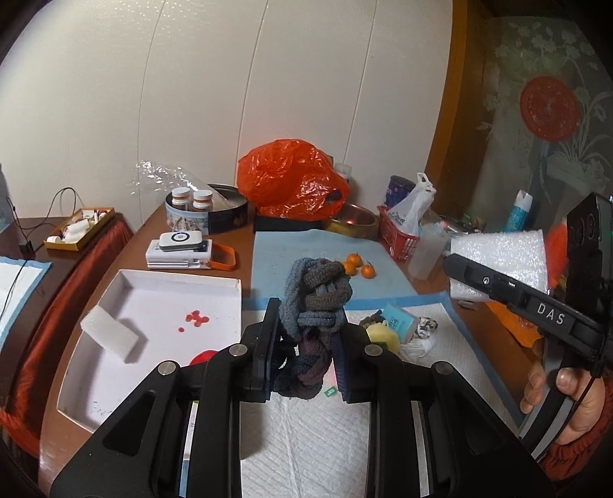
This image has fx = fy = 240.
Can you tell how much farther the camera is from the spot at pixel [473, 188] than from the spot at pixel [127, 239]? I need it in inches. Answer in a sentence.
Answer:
The spot at pixel [473, 188] is farther from the camera than the spot at pixel [127, 239] by 4.7in.
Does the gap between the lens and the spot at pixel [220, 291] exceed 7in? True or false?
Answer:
true
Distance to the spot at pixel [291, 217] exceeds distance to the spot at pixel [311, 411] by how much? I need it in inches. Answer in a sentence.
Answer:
The distance from the camera to the spot at pixel [291, 217] exceeds that to the spot at pixel [311, 411] by 14.7in.
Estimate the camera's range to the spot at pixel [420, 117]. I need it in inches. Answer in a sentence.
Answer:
The spot at pixel [420, 117] lies at roughly 30.4in from the camera.
